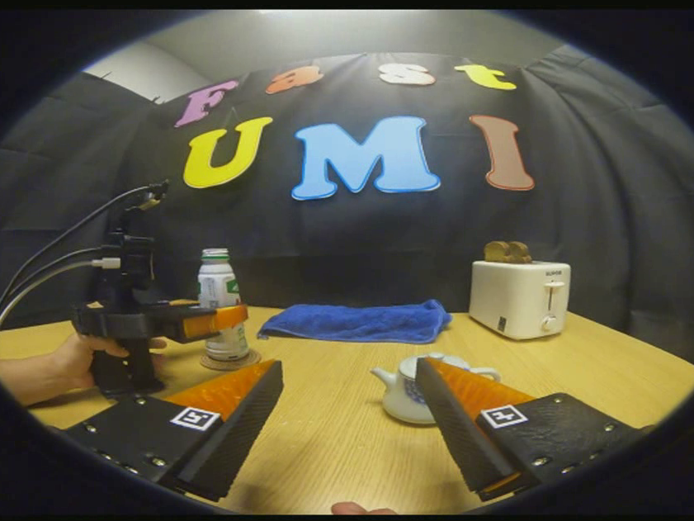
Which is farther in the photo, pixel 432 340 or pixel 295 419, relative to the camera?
pixel 432 340

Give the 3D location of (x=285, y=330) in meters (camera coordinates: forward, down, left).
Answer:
(0.458, 0.147, 0.112)

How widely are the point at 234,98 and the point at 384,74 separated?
1.800 ft

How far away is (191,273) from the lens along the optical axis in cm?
73.5

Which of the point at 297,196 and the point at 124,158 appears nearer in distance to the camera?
the point at 297,196

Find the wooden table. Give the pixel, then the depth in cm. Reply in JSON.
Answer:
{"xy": [332, 461], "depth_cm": 14.1}

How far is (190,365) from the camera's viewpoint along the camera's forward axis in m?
0.301

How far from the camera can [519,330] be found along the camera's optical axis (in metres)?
0.361

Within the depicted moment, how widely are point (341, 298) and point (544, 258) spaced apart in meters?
0.557

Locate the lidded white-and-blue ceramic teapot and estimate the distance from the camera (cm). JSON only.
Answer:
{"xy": [403, 390], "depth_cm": 19.2}

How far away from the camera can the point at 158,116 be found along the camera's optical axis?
0.813 metres

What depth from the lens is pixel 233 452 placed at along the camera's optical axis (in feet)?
0.205

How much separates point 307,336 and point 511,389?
0.403 meters

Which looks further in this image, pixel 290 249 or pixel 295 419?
pixel 290 249

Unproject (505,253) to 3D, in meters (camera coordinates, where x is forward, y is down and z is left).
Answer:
(0.437, -0.019, -0.304)

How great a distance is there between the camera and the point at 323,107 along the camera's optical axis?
66.8 cm

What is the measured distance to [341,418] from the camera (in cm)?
20.5

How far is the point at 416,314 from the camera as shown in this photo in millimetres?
481

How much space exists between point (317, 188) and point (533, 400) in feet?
2.158
